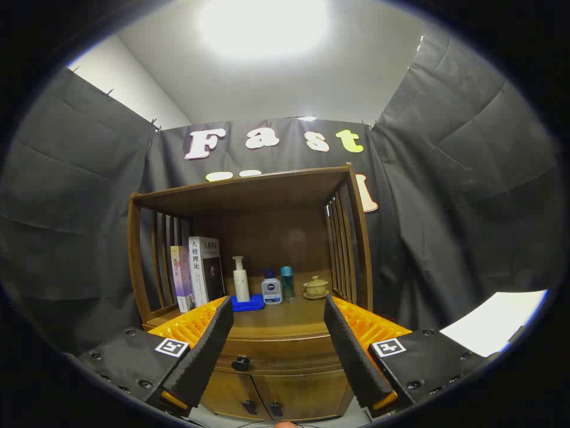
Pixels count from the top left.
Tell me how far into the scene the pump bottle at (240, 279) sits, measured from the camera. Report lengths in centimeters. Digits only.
57.5

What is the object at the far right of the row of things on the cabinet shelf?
It is a small yellowish-green pot with a lid.

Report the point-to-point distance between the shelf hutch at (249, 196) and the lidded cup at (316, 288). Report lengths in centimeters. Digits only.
37.0

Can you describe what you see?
I see a wooden cabinet holding books, a few bottles and a small lidded pot, with dark curtains and colourful letters behind it and my gripper's two jaws in front.

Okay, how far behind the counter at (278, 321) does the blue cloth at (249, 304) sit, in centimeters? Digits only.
9.8

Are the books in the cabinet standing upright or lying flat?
The books are standing upright.

